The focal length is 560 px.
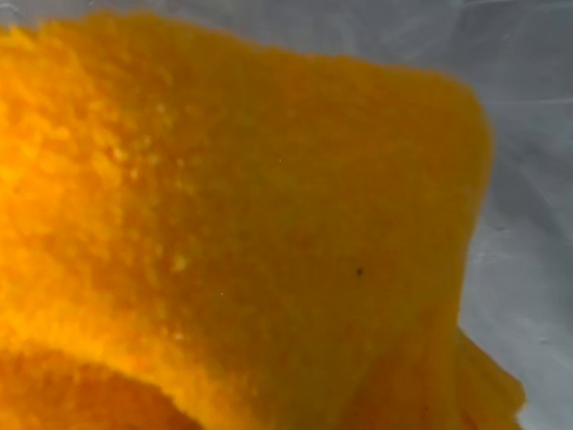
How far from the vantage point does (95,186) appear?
57 millimetres

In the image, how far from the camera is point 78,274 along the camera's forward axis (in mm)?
58

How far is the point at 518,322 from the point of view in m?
0.249

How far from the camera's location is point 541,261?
0.809ft

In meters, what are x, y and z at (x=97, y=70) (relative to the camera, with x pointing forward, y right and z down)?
(0.057, -0.020, -0.014)

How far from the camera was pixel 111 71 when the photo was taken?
2.26 inches

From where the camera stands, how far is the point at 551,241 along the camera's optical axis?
0.806 feet

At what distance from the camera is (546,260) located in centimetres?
24.6

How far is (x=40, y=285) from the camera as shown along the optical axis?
0.058 meters

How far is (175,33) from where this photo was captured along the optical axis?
63mm

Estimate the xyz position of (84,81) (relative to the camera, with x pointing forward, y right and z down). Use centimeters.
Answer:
(5.6, -2.1, -1.3)
